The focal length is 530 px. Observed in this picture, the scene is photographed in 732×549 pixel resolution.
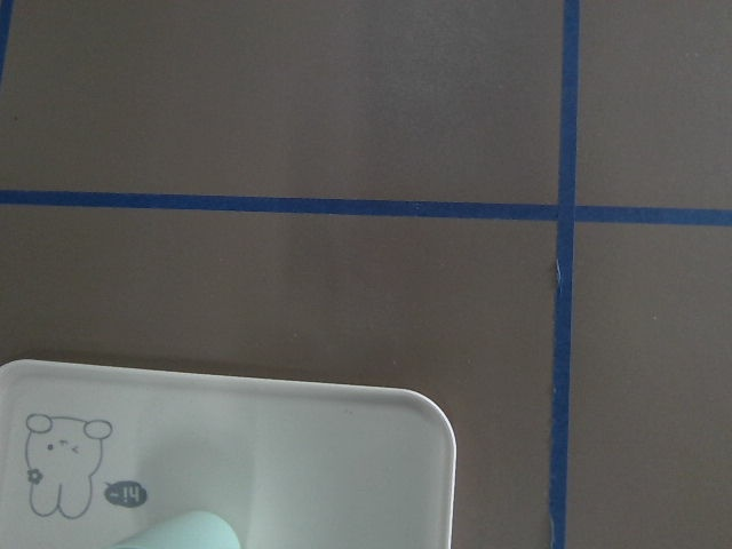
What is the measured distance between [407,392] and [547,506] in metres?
0.107

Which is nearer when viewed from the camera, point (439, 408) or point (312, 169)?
point (439, 408)

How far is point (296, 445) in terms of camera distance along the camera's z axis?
1.088ft

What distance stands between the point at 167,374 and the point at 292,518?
12.1 cm

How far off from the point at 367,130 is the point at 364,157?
1.8cm

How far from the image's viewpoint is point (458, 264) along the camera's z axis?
13.27 inches

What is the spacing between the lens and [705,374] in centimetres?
31.6

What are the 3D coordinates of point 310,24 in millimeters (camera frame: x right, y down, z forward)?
(-38, -171, 364)

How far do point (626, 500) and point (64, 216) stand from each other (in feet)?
1.337

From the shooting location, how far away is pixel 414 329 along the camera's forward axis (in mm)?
335

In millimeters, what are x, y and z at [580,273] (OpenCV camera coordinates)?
(134, 1, 329)

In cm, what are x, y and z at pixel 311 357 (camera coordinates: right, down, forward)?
(-3.5, 5.5, 34.0)

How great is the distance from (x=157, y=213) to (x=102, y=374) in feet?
0.369

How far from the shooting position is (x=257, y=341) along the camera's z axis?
34.4cm

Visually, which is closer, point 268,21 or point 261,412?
point 261,412

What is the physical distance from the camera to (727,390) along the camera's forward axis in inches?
12.38

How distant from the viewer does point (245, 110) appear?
36.2cm

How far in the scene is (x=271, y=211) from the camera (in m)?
0.352

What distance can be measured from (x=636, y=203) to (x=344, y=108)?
7.76 inches

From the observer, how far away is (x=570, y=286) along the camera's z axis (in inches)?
12.96
